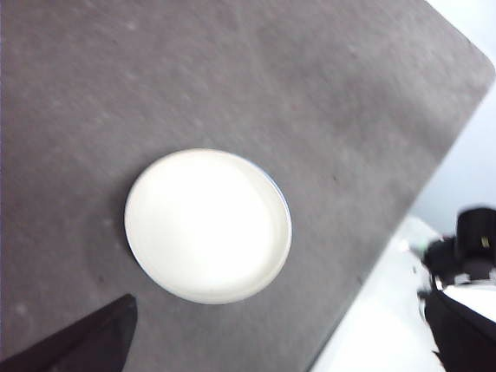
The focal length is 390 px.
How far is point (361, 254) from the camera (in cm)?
57.1
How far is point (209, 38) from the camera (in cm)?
62.1
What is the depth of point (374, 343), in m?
0.525
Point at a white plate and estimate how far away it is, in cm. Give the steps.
Position in the image: (209, 218)
Opposite edges: (125, 226), (290, 226)
Size in pixels = 290 − 125 = 165 px
True size ≈ 20.1 cm
Distance from the camera = focal length × true size ÷ size in pixels = 390 × 20.1 ÷ 165 = 47.5 cm
